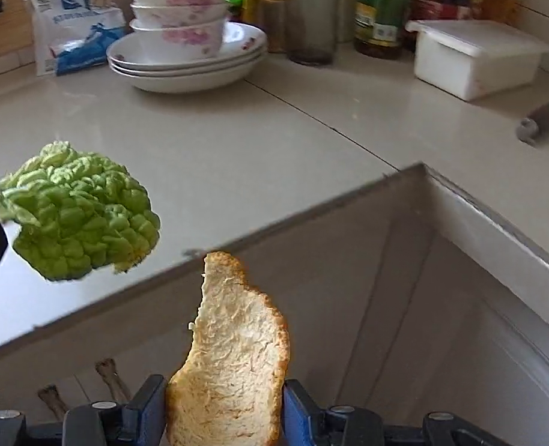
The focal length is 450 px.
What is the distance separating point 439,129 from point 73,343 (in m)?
0.39

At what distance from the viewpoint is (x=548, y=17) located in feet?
2.12

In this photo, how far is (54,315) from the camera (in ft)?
0.76

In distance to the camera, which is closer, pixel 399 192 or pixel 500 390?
pixel 399 192

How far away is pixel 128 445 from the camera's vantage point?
0.09 meters

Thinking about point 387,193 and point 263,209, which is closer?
point 263,209

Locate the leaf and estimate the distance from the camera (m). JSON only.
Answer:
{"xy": [84, 218], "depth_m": 0.128}

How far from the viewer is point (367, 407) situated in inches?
27.72

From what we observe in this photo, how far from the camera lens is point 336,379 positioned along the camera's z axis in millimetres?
717

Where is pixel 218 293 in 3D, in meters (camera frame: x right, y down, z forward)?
(-0.020, 0.025, 0.157)

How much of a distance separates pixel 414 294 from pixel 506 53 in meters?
0.33

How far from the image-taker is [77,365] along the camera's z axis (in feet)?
0.84

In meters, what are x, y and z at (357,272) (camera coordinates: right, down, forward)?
(0.101, 0.058, 0.539)

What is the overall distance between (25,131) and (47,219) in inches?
14.45

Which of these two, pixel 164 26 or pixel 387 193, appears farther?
pixel 164 26

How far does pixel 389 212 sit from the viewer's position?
382 millimetres

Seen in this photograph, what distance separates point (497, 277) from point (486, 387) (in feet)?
0.60

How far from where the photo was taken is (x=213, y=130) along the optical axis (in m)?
0.41

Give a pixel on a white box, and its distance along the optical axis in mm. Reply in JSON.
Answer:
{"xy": [477, 56], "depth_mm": 451}
